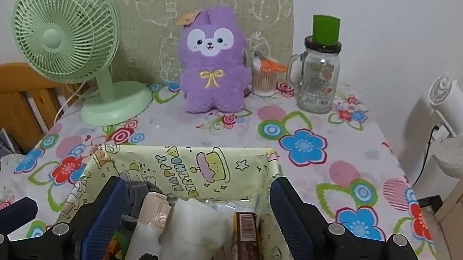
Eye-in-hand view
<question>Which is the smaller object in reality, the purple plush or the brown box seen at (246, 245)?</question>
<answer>the brown box</answer>
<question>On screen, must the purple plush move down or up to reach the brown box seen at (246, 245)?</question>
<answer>down</answer>
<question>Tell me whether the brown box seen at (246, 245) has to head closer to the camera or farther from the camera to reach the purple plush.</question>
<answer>farther</answer>
